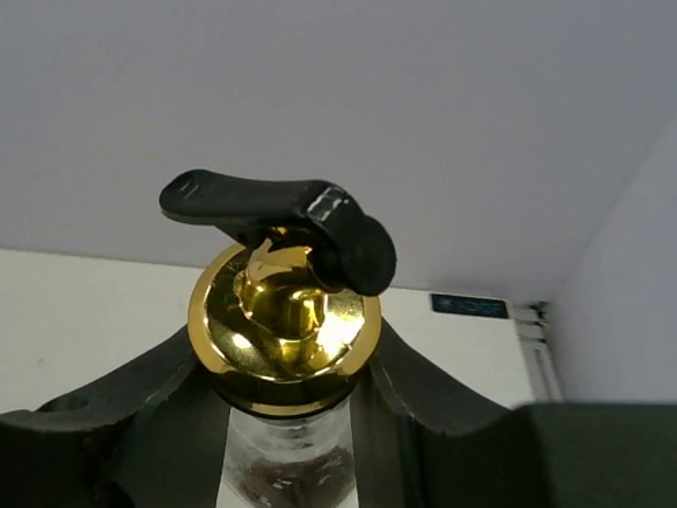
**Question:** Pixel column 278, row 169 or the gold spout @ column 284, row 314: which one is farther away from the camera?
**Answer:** Pixel column 278, row 169, I'd say.

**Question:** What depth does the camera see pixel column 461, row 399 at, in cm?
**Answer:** Around 8.1 cm.

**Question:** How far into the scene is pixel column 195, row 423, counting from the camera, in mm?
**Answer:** Roughly 94 mm from the viewpoint.

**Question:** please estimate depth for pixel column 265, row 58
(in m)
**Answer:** Roughly 0.532 m.

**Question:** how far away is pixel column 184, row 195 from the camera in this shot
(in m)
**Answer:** It's about 0.087 m away.

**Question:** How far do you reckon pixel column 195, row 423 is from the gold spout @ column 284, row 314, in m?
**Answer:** That's roughly 0.025 m.

